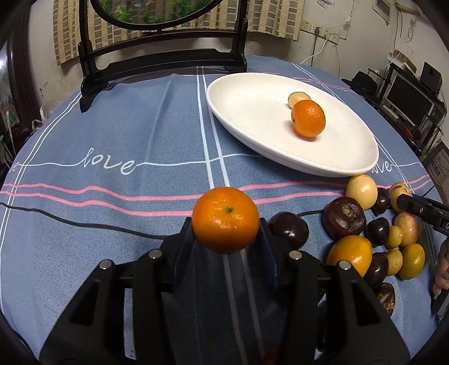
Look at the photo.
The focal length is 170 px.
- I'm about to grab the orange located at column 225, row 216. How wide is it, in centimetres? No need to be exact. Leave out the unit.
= 4
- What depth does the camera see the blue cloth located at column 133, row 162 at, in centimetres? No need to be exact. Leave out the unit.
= 15
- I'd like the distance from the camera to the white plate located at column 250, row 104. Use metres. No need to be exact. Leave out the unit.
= 0.24
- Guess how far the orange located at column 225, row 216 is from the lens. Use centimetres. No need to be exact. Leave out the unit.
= 10
